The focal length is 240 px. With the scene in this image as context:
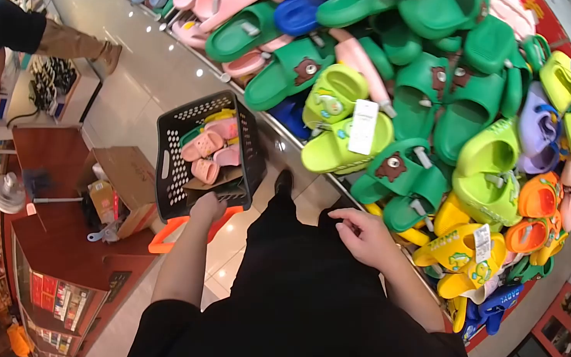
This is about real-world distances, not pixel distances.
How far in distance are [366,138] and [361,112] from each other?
0.049m

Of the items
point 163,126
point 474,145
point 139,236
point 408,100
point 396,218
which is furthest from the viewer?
point 139,236

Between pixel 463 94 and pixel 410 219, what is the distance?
279 mm

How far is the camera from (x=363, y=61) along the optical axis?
371 millimetres

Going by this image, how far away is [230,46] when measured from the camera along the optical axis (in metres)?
0.424

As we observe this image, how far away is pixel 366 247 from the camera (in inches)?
14.06

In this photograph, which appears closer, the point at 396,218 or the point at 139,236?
the point at 396,218

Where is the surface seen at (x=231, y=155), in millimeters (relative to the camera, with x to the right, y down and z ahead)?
(-245, -105, 1060)

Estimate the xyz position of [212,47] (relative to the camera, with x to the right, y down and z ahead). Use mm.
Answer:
(-150, -279, 429)

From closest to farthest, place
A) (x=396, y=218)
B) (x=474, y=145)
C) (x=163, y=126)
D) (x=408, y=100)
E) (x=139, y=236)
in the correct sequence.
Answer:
(x=474, y=145), (x=408, y=100), (x=396, y=218), (x=163, y=126), (x=139, y=236)

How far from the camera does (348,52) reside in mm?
372

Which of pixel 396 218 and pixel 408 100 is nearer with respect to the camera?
pixel 408 100

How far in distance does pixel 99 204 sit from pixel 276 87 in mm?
1315

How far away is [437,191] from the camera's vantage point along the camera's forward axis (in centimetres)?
39.8

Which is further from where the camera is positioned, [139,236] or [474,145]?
[139,236]

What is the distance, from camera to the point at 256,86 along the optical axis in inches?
18.89

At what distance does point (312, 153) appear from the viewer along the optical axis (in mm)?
490

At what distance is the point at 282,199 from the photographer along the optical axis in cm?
123.2

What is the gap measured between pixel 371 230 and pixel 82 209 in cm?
146.8

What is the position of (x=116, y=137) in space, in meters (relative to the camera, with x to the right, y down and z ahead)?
(-1.485, -0.381, 1.680)

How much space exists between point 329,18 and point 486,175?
410mm

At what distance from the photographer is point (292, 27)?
395 mm

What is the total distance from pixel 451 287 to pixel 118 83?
8.017 ft
